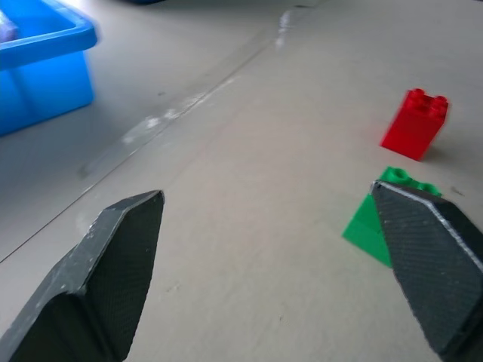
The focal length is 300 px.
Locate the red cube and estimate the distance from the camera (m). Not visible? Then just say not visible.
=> 414,125, 0.21 meters
